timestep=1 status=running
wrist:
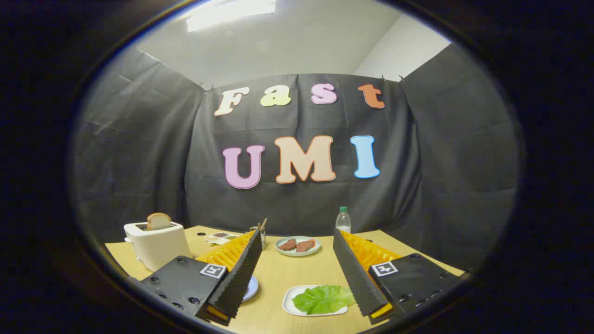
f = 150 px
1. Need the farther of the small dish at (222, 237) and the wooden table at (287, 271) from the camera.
The small dish.
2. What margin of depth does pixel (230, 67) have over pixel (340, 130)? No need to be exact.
0.21 m.
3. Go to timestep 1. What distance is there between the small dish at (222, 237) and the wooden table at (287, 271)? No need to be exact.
0.46 m.
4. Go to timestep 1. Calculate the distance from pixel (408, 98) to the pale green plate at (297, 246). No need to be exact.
1.49 m.
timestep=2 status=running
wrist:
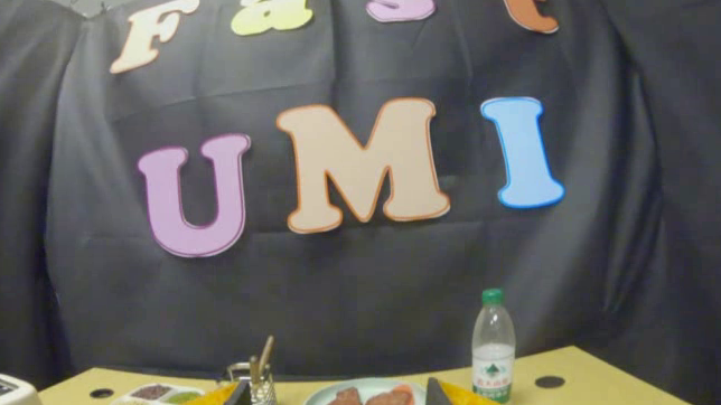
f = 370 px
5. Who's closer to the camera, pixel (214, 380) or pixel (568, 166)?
Pixel (214, 380).
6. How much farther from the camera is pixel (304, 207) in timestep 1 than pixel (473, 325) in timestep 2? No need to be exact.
0.13 m.
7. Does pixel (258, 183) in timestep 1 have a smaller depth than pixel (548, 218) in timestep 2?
No.
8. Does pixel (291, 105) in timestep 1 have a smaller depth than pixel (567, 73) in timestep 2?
No.
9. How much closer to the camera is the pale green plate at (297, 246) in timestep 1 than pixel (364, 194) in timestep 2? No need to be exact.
0.22 m.
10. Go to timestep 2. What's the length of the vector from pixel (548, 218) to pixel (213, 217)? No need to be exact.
0.81 m.
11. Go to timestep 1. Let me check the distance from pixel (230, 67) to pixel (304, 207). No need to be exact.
1.85 m.
